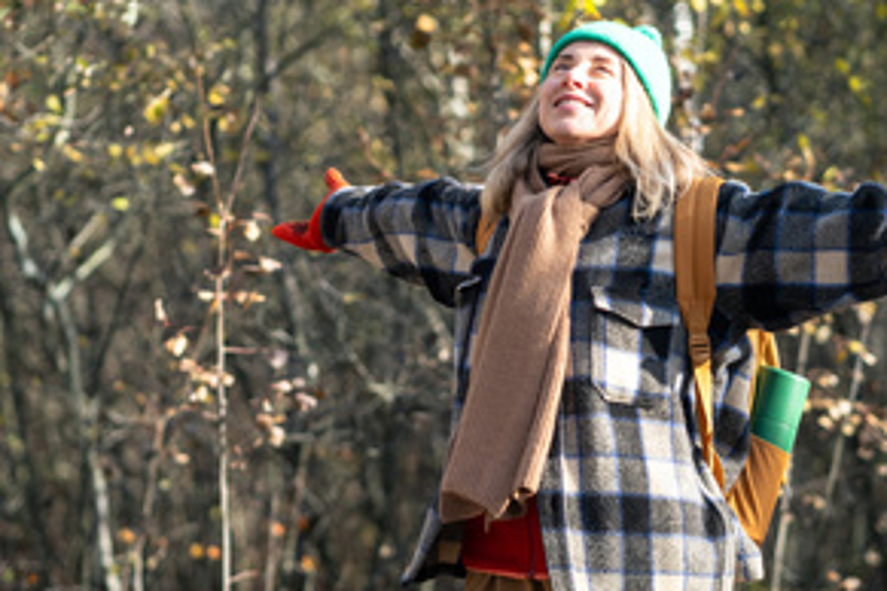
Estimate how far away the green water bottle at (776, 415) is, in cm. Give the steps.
Edges: (787, 370), (765, 442)
Actual size ≈ 14.2 cm
Apparent size = sqrt((787 - 765)^2 + (442 - 370)^2) = 75 px
Focal length ≈ 1500 px
Depth = focal length * actual size / apparent size = 1500 * 14.2 / 75 = 284.0 cm
